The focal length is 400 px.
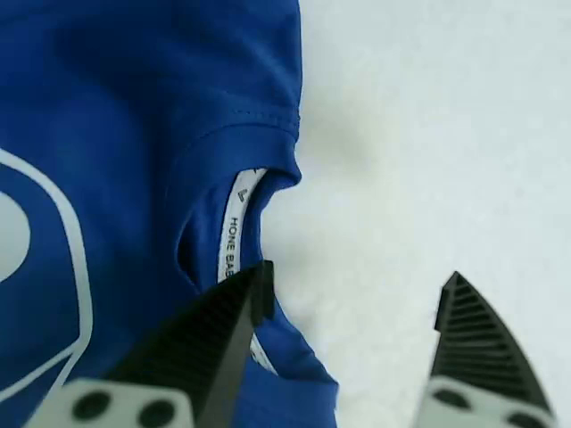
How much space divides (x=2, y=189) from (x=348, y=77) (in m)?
0.135

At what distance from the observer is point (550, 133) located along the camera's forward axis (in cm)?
16.5

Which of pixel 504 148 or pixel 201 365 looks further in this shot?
pixel 504 148

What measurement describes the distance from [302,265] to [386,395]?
69 mm

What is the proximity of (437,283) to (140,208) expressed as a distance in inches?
4.89

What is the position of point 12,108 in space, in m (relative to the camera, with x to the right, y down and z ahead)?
(-0.101, -0.038, 0.143)

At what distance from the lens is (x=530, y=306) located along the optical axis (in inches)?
6.82

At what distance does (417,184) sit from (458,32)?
6.1 cm

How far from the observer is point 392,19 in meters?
0.158

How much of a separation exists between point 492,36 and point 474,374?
13.6 centimetres

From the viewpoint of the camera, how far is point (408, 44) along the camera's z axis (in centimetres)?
15.9

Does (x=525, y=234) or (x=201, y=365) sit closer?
(x=201, y=365)

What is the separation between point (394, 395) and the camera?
6.93 inches

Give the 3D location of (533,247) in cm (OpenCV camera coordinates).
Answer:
(10.0, 1.4, 17.0)

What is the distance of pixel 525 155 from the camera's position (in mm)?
166

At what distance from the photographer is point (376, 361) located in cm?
17.4

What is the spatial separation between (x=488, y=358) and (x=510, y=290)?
10.0 cm

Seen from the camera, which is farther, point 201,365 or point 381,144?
point 381,144

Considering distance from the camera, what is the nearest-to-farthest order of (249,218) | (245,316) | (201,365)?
(201,365) → (245,316) → (249,218)

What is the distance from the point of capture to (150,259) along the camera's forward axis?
152 mm

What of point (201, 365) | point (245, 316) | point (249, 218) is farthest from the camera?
point (249, 218)

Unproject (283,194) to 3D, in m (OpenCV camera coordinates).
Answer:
(-0.005, -0.008, 0.165)

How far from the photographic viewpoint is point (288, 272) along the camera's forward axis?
0.552 ft
